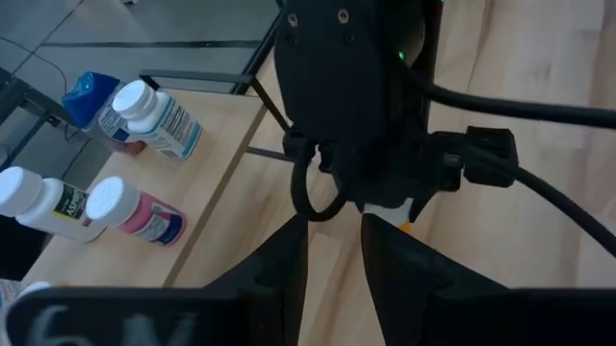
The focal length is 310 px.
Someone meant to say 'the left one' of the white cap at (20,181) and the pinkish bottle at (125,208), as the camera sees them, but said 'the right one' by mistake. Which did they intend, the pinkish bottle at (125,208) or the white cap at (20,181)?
the white cap

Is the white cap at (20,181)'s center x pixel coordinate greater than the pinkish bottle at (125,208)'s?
no

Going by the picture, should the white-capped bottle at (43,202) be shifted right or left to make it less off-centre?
right

